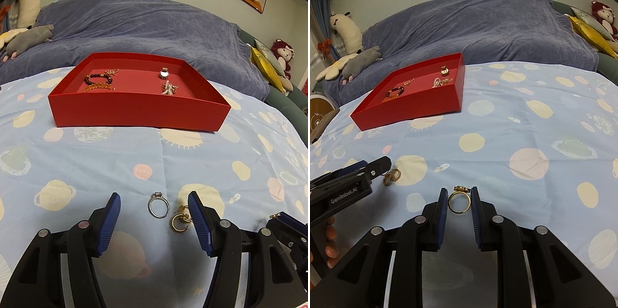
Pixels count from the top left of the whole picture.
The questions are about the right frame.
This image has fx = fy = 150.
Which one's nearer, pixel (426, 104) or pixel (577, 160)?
pixel (577, 160)
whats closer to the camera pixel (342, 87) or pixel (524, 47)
pixel (524, 47)
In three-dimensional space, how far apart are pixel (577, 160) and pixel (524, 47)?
approx. 813 mm
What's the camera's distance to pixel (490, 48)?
approx. 660 mm
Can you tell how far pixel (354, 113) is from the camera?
approx. 250 mm
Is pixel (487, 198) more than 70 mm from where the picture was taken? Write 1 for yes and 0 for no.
1
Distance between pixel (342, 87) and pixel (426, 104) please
approx. 1283 mm
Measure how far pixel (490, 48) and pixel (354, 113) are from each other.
approx. 761 mm
